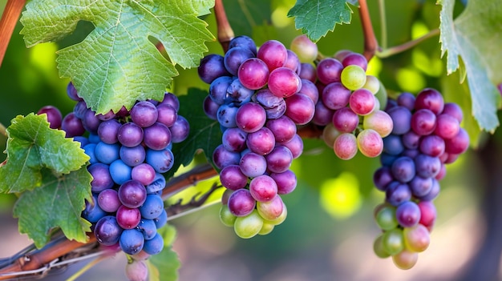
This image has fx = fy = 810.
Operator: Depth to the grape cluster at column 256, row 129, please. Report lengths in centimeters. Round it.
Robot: 40 cm.
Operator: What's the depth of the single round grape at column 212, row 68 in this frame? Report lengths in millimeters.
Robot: 422 mm.
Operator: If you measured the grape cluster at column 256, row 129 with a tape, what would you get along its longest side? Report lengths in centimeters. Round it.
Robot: 10 cm.
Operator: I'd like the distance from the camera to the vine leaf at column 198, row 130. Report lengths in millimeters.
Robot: 468 mm.
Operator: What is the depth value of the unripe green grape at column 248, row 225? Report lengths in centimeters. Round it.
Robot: 41 cm.
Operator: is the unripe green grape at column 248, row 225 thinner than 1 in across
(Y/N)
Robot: Y.
